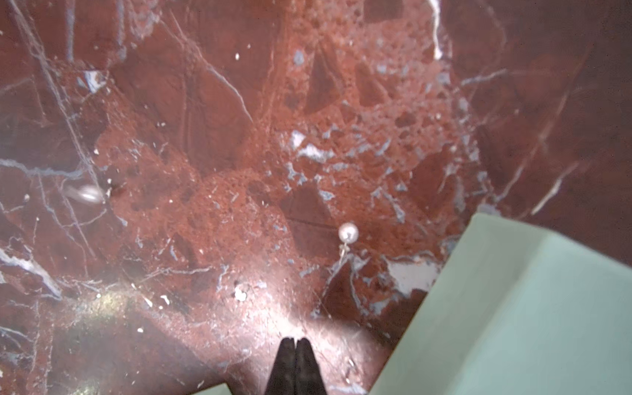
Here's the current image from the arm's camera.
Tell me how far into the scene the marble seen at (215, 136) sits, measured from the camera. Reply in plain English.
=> Roughly 11 cm from the viewpoint.
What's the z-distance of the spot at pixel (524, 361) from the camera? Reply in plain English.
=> About 7 cm from the camera.
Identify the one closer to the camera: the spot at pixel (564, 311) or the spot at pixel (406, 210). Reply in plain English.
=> It's the spot at pixel (564, 311).
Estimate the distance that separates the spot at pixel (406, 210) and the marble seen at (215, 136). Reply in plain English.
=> That's roughly 9 cm.
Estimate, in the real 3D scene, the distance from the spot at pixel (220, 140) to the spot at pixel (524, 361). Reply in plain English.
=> Around 12 cm, point to point.
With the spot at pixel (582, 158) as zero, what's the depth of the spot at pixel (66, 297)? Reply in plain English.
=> It's 4 cm farther away.
